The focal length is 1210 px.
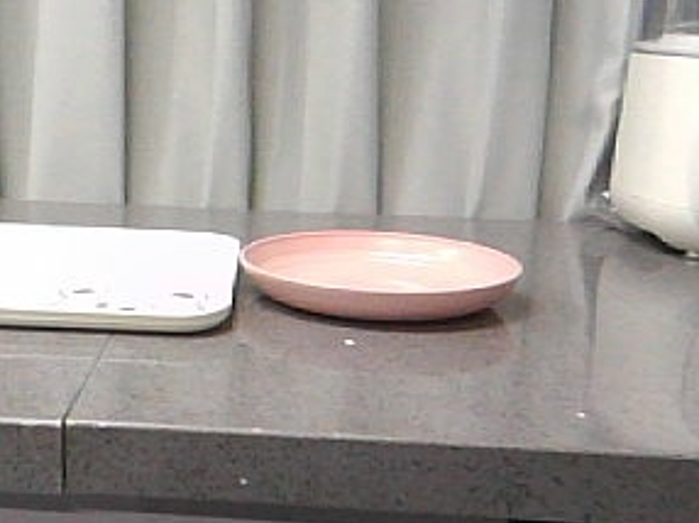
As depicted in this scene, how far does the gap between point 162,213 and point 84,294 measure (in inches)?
14.02

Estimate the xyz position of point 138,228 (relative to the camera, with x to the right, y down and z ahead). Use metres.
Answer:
(-0.194, -0.031, 1.104)

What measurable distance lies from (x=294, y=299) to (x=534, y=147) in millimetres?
490

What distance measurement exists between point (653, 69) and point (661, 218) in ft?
0.420

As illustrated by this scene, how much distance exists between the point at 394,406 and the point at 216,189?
2.012 feet

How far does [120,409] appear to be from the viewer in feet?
2.040

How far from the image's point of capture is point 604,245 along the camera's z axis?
3.719 ft

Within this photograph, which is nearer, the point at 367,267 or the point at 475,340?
the point at 475,340

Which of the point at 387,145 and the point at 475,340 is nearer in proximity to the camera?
the point at 475,340

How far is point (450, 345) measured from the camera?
77.2cm

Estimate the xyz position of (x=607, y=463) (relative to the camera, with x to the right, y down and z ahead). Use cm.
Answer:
(12.5, 10.0, 61.5)

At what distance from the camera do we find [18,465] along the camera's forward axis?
59.9 centimetres

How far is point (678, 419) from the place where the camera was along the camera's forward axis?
669mm

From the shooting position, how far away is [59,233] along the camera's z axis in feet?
3.305

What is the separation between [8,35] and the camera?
119.8 cm

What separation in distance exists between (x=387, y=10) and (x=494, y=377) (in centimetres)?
58.4

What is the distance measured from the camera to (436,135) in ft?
4.074

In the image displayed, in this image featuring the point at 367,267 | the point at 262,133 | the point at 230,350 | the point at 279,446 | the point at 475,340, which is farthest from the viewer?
the point at 262,133

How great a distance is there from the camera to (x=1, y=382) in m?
0.651

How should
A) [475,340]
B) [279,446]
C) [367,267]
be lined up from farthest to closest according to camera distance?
[367,267]
[475,340]
[279,446]

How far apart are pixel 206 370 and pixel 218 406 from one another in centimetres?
6.4

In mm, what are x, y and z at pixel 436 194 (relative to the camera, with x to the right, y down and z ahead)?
(86, -67, 1250)

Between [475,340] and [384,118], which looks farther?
[384,118]
